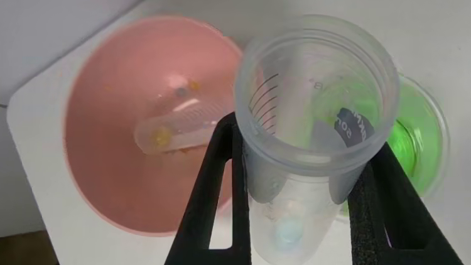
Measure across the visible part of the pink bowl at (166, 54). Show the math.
Actual size ≈ 15.0 cm
Opposite edges: (101, 216), (181, 17)
Apparent size = sqrt((181 - 101)^2 + (216 - 17)^2) = 214 px
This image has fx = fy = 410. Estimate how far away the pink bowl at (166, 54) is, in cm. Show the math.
Distance from the camera = focal length * actual size / apparent size = 410 * 15.0 / 214 = 28.7 cm
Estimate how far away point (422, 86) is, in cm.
30.8
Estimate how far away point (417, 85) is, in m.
0.308
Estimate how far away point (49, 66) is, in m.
0.390
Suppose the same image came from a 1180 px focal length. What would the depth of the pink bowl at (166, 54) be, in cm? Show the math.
Distance from the camera = focal length * actual size / apparent size = 1180 * 15.0 / 214 = 82.7 cm
